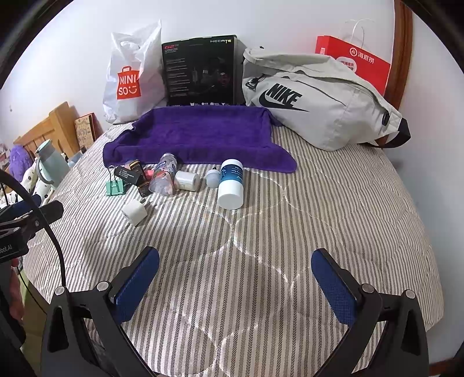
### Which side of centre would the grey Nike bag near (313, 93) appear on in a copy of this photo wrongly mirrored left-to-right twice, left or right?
right

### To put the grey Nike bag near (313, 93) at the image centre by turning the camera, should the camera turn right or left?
right

